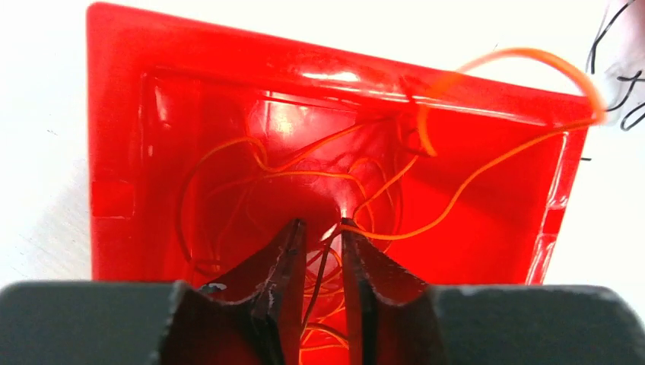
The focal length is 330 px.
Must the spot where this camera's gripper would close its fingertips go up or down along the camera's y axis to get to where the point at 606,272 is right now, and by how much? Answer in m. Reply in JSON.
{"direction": "down", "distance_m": 0.041}

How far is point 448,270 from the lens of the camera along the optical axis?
13.9cm

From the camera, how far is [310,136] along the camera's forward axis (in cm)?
14.3

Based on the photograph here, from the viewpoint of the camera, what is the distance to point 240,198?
14.4cm

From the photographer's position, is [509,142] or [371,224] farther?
[371,224]

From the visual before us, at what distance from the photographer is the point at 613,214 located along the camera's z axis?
0.210 m

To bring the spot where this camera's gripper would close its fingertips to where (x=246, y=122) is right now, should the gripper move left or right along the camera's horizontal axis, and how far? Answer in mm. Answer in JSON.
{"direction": "left", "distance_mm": 32}

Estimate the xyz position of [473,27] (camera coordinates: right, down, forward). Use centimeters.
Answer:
(6.9, -7.5, 15.5)

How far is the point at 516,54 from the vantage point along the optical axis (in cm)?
16.5

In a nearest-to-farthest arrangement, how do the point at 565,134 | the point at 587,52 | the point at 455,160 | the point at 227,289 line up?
the point at 227,289 → the point at 565,134 → the point at 455,160 → the point at 587,52

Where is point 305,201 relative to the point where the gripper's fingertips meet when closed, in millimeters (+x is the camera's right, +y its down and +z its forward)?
(-8, -11, 1)

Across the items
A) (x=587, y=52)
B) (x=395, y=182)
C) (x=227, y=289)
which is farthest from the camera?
(x=587, y=52)

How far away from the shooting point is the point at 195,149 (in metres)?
0.133

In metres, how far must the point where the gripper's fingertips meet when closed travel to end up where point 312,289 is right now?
0.038

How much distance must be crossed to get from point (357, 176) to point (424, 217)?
35 millimetres

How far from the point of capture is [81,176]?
0.129 metres

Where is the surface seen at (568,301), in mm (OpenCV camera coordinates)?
(24, 11, 32)

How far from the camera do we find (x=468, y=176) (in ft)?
0.422

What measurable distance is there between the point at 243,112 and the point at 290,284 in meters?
0.082

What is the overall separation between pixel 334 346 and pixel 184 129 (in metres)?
0.130

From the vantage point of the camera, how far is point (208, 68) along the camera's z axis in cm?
7.9

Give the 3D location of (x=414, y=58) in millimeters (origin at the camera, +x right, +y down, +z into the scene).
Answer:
(40, -58, 152)

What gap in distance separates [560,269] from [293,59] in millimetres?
220

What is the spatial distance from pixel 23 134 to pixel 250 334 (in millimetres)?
130

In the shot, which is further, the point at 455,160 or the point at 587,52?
the point at 587,52

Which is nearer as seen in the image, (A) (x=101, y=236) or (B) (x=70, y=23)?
(A) (x=101, y=236)

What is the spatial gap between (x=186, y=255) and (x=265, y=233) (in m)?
0.034
